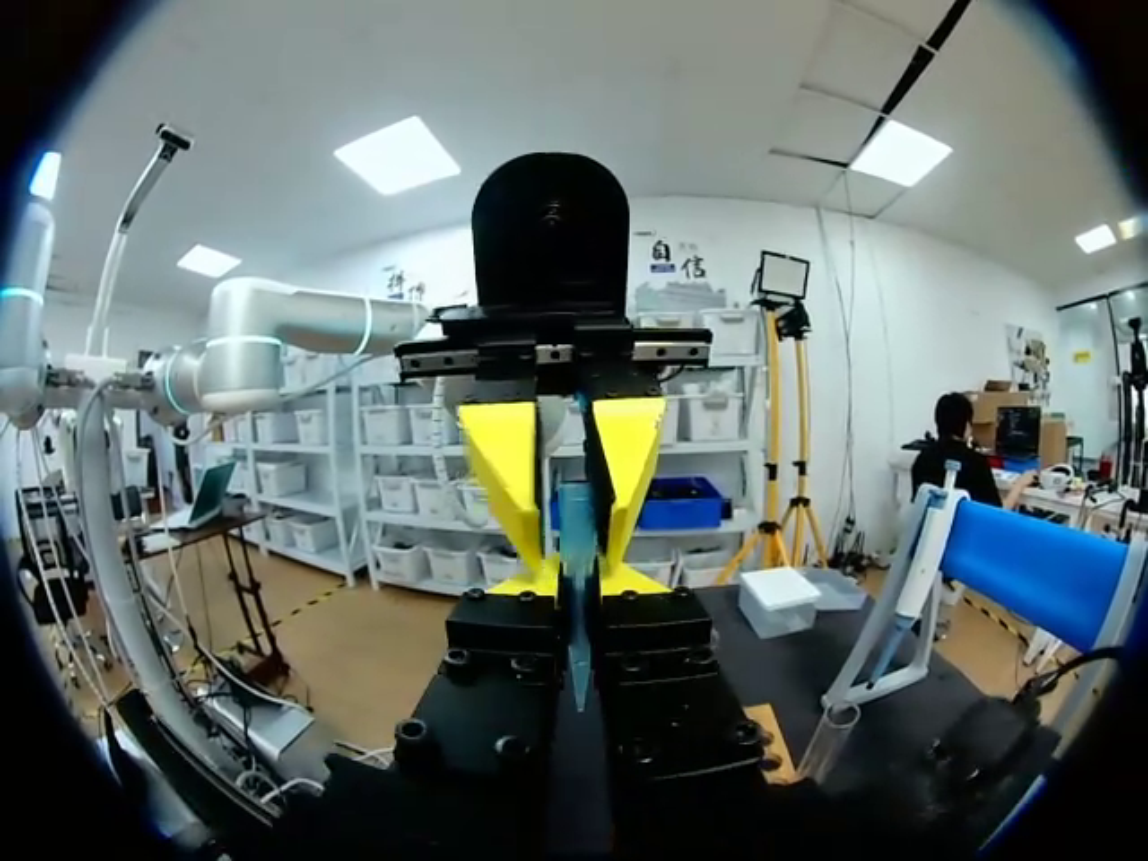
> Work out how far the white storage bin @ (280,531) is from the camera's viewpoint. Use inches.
approximately 88.4 inches
